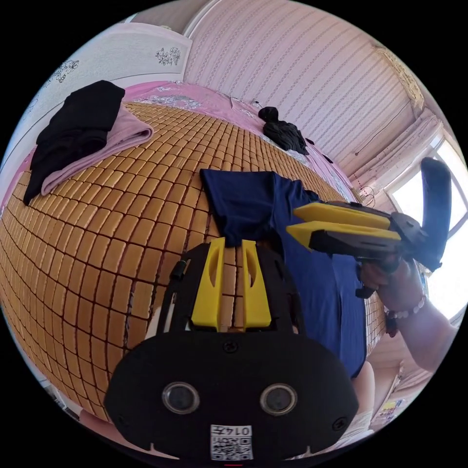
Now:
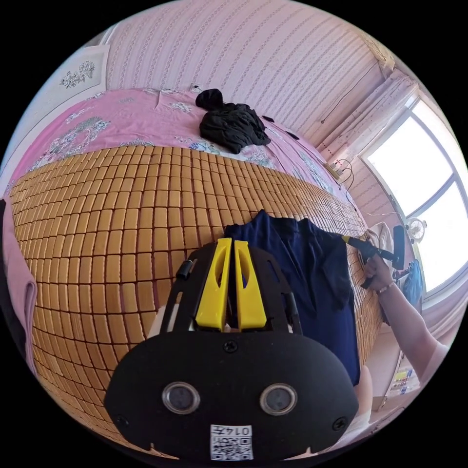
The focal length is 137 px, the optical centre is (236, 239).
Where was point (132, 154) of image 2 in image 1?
[226, 125]
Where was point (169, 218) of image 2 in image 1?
[250, 154]
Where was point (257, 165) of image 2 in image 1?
[297, 160]
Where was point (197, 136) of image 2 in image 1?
[262, 133]
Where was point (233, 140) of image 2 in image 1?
[285, 141]
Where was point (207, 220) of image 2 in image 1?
[268, 165]
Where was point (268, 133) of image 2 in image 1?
[308, 150]
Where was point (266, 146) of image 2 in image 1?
[305, 155]
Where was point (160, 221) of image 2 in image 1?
[246, 153]
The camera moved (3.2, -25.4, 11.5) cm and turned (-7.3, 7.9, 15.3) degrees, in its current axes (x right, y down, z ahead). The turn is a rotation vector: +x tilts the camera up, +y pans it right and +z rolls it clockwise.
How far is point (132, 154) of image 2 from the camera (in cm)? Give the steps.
Match in image 1: (226, 125)
Lens distortion: too large to triangulate
Depth ≈ 22.9 cm
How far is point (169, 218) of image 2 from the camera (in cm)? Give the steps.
Match in image 1: (250, 154)
Lens distortion: too large to triangulate
Depth ≈ 20.9 cm
